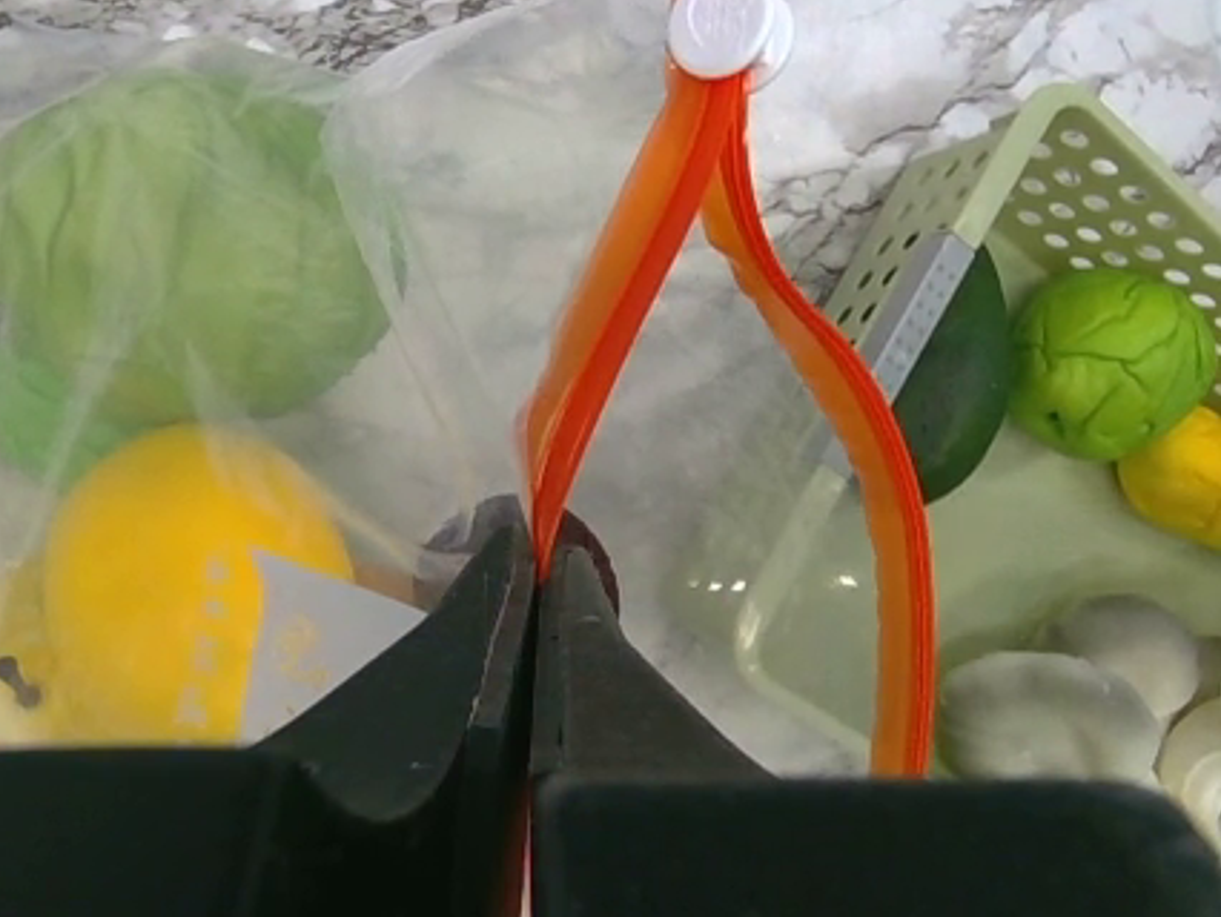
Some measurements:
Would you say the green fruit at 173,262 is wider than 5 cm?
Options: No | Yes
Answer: Yes
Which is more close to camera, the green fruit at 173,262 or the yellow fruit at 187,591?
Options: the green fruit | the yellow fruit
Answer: the yellow fruit
